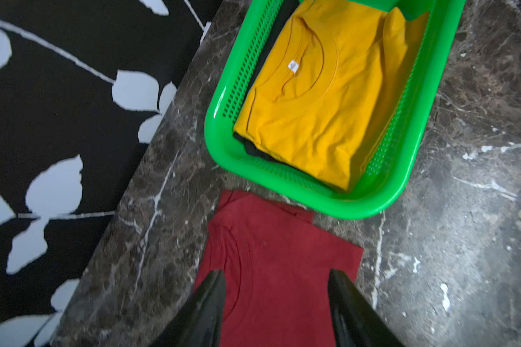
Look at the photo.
<question>Work out how far left or right the golden yellow folded t-shirt at x=319, y=95 is from the claw.
[1] left 2.5 in
[2] right 2.5 in</question>
<answer>[2]</answer>
<question>Give the up/down error between the gripper's forward axis and the golden yellow folded t-shirt at x=319, y=95, measured in the wrist camera view.
[1] up 1.7 in
[2] down 1.7 in</question>
<answer>[1]</answer>
<question>how far left or right do the fingers have to go to be in line with the red folded t-shirt at x=273, y=239
Answer in inches.</question>
<answer>Left 0.2 in</answer>
<question>would 10 in of forward travel leave the gripper short of the red folded t-shirt at x=273, y=239
[1] Yes
[2] No</question>
<answer>[2]</answer>
